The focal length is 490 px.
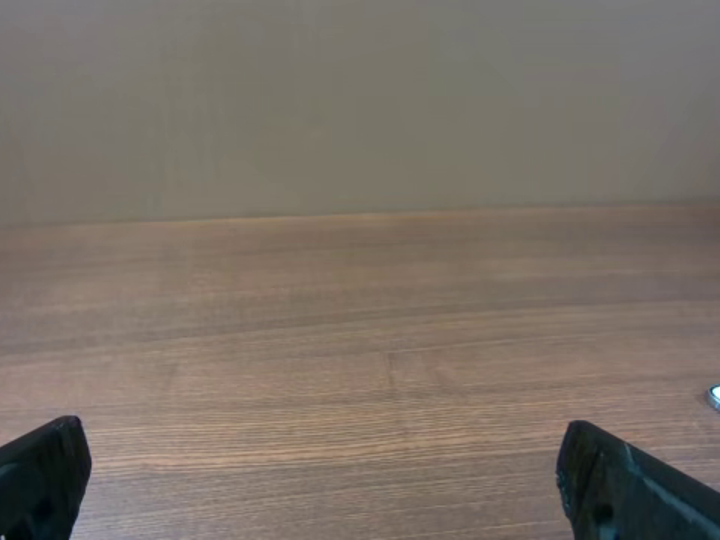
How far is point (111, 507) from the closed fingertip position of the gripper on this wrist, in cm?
23.6

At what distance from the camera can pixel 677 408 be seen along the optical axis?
0.345m

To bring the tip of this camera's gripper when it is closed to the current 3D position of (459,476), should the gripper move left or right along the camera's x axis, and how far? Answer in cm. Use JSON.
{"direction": "right", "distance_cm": 6.5}

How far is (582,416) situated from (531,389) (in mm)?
37

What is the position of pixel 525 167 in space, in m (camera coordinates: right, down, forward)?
(0.212, -0.132, 0.636)

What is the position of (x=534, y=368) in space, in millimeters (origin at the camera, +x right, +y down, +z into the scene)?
(133, 75, 379)

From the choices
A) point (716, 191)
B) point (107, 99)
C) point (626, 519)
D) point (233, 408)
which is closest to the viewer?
point (626, 519)

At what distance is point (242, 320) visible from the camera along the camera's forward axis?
1.392 ft

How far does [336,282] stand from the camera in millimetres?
481

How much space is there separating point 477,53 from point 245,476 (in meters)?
0.499

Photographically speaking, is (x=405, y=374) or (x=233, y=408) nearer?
(x=233, y=408)

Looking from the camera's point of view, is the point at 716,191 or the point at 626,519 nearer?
the point at 626,519

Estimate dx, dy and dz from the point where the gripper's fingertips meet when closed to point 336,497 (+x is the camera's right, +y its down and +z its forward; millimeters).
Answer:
(-7, 96, 180)

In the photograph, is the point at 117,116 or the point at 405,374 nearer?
the point at 405,374

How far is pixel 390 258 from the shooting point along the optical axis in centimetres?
52.7

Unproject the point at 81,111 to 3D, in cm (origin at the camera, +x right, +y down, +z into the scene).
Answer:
(-31.4, -17.9, 52.8)

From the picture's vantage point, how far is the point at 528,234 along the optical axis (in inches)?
23.05

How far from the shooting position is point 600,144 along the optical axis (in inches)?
24.98

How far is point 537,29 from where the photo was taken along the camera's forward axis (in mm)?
551

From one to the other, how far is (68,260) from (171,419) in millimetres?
291

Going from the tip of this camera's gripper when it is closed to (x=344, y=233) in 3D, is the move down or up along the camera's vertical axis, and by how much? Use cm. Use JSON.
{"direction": "up", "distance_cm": 7.8}

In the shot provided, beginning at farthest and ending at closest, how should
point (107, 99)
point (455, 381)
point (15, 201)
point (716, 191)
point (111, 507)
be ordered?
point (716, 191) > point (15, 201) > point (107, 99) > point (455, 381) > point (111, 507)

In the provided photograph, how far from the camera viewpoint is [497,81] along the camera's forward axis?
575 millimetres

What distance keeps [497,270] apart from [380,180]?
196 mm

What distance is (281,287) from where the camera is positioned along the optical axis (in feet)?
1.552

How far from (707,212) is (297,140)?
539 mm

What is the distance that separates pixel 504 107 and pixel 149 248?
0.449 meters
